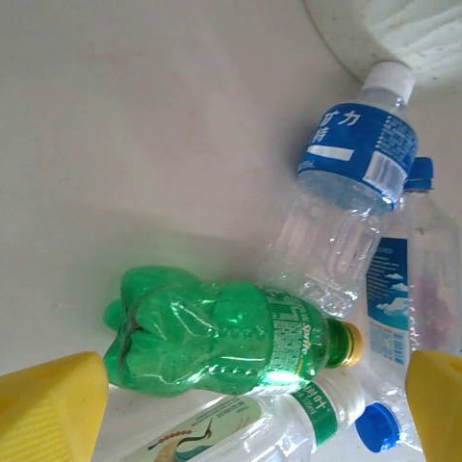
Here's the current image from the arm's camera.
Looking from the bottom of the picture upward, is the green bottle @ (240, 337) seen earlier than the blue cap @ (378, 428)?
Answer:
no
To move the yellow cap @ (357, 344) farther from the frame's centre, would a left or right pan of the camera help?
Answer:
left
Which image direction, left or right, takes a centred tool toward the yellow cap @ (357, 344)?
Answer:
right
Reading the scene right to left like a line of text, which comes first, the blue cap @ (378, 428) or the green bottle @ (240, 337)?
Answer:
the blue cap
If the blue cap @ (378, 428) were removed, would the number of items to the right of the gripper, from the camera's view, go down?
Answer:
yes
